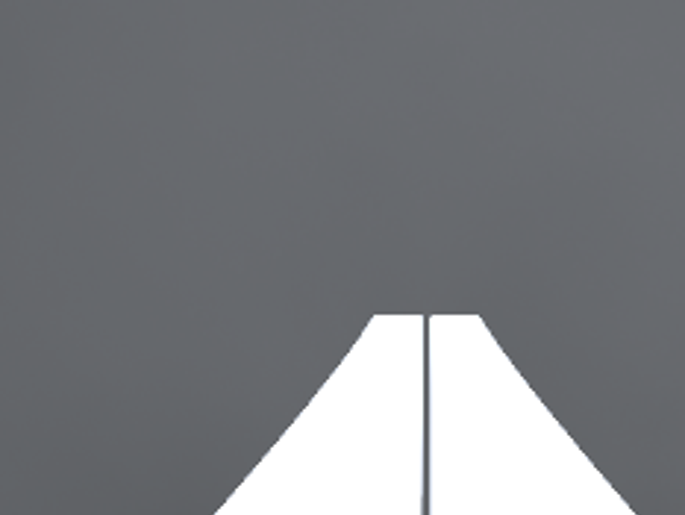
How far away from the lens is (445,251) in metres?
0.128

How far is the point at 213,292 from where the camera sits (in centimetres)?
14.2

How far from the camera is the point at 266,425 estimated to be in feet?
0.475

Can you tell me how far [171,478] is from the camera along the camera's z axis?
15.3 cm

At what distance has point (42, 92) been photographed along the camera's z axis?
14.3 centimetres

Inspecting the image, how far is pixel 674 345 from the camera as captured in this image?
4.74 inches
